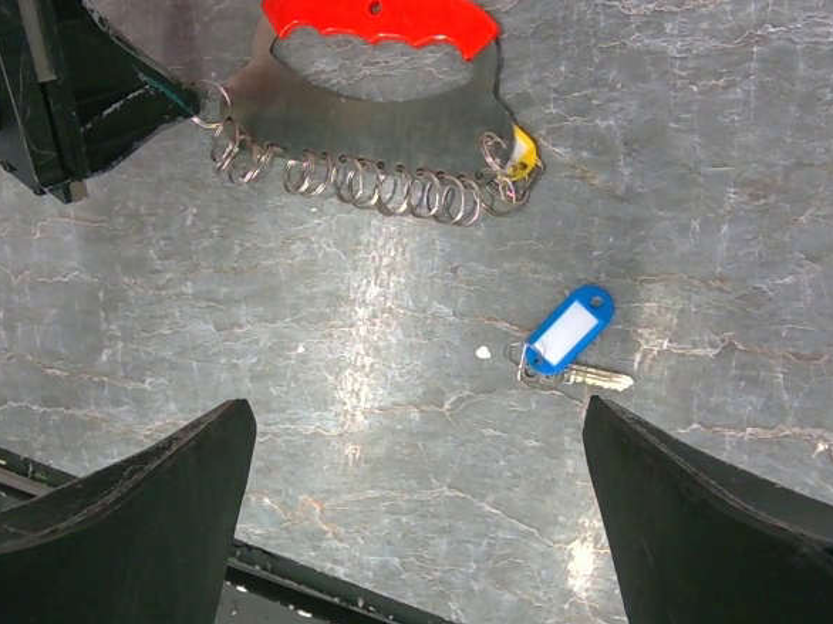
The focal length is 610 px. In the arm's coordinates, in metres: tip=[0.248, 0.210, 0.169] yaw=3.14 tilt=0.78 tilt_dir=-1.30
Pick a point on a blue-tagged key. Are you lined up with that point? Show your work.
Blue-tagged key: at (569, 340)
Where the gripper would land if lowered vertically: (505, 335)
Error right in the image: about 0.031 m
Error up in the image: about -0.001 m
Image right, in the arm's axes = (cos(yaw), sin(yaw)) = (cos(3.14), sin(3.14)) = (-1.000, 0.002)
Image up, in the arm's axes = (-sin(yaw), cos(yaw)) = (-0.002, -1.000)
Move = error right * image right + error up * image up = 0.031 * (-1.000, 0.002) + (-0.001) * (-0.002, -1.000) = (-0.031, 0.001) m
Goal = tip + move = (0.248, 0.210) + (-0.031, 0.001) = (0.217, 0.211) m
Length of the move = sqrt((-0.031)^2 + 0.001^2) = 0.031 m
Lined up (within 0.02 m)? 0.031 >= 0.02, so no
